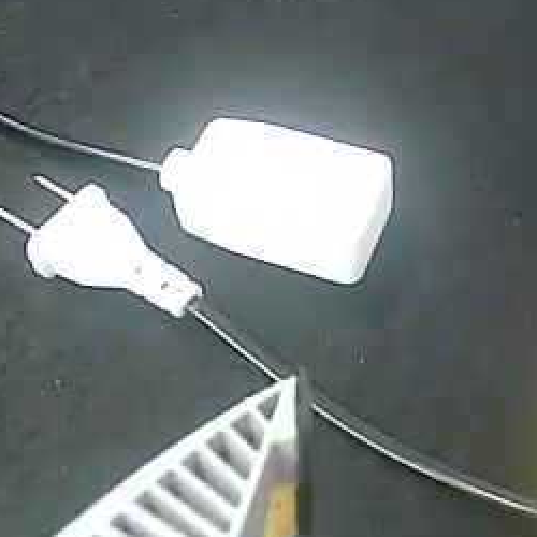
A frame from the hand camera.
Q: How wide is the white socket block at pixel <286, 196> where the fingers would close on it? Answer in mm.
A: approx. 33 mm
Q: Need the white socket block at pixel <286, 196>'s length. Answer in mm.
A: approx. 57 mm
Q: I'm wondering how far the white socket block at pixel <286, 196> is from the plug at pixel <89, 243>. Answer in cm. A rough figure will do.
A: approx. 5 cm
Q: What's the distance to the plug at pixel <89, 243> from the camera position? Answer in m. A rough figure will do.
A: approx. 0.23 m
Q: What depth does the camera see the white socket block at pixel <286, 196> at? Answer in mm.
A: approx. 232 mm
